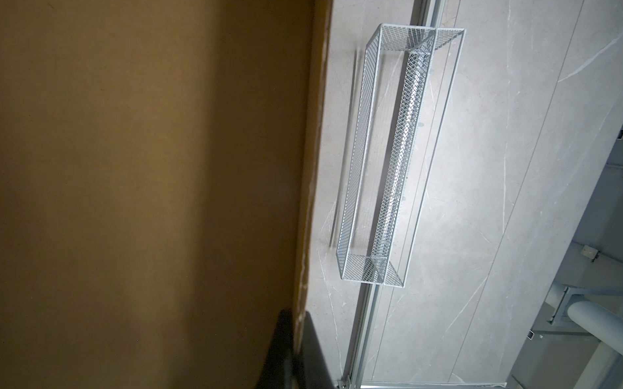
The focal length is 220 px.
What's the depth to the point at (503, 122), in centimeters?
55.4
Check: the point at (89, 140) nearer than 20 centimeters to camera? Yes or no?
Yes
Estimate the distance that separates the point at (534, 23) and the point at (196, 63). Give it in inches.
28.9
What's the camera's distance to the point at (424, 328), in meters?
0.680
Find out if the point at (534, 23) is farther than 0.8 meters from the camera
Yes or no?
No
